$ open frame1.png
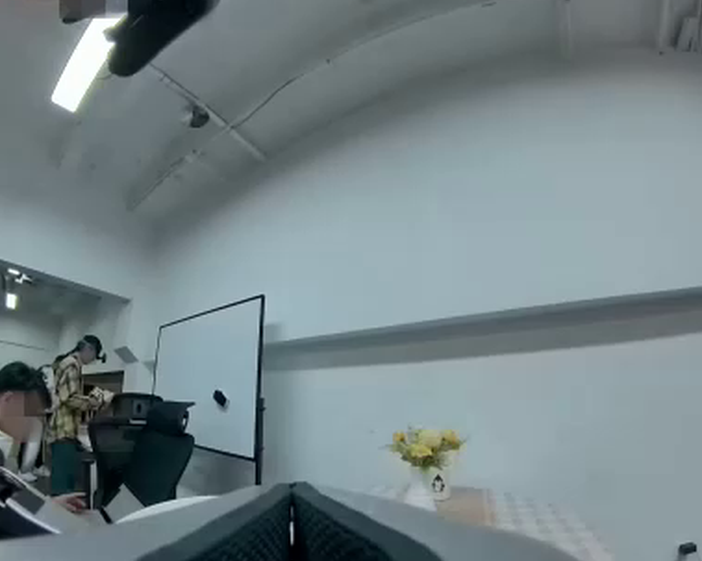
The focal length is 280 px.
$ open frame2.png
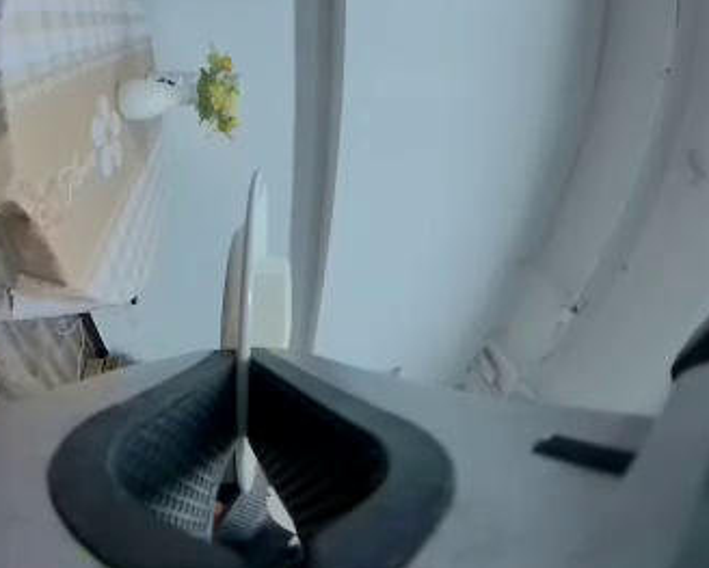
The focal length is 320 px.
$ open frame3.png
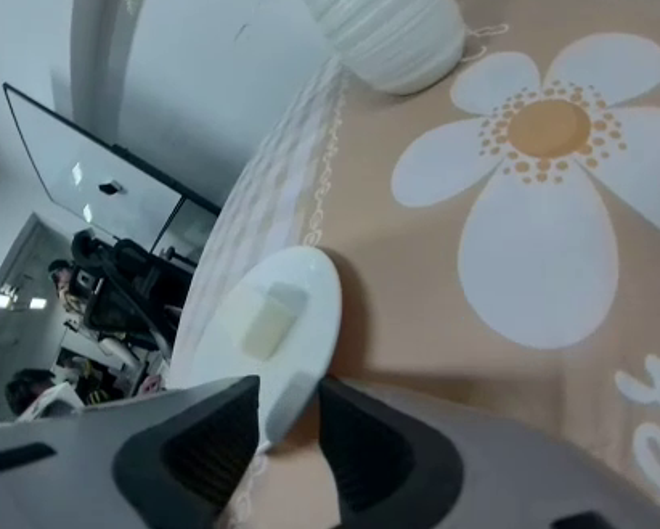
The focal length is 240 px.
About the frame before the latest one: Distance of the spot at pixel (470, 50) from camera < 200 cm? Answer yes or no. yes
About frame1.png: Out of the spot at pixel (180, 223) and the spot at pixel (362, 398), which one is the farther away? It's the spot at pixel (180, 223).
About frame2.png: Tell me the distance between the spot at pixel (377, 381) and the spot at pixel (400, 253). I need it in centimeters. About 150.8 cm apart.
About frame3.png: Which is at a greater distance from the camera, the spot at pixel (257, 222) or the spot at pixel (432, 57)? I'd go with the spot at pixel (257, 222).
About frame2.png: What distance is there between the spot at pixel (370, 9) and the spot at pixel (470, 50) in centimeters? Around 42.5 cm, point to point.
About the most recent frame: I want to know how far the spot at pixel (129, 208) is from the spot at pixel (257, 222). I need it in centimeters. Somewhere around 117.3 cm.
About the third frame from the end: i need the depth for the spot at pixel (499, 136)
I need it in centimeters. I'd say 124.0 cm.
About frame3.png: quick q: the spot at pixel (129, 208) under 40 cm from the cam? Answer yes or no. no
